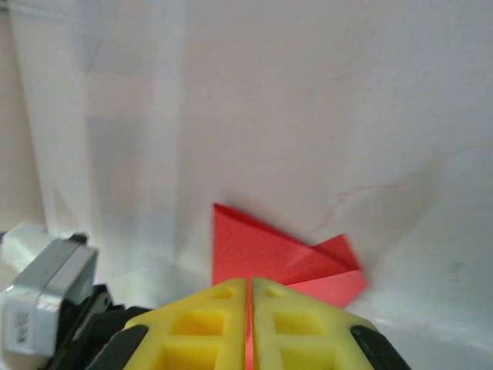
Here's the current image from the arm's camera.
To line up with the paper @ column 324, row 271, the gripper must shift right.
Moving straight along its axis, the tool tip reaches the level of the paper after 1 in.
